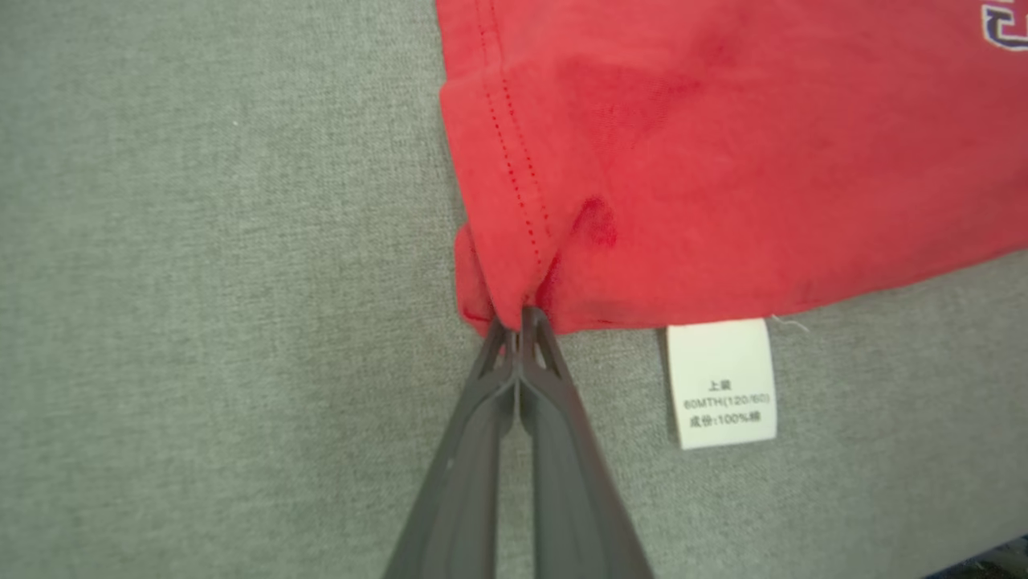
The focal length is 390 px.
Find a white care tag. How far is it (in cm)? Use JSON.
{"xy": [719, 352], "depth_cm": 10.2}
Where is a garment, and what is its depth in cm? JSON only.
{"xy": [740, 158], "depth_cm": 11.3}
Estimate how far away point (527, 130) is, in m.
0.097
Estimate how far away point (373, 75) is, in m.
0.116
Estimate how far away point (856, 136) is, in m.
0.117
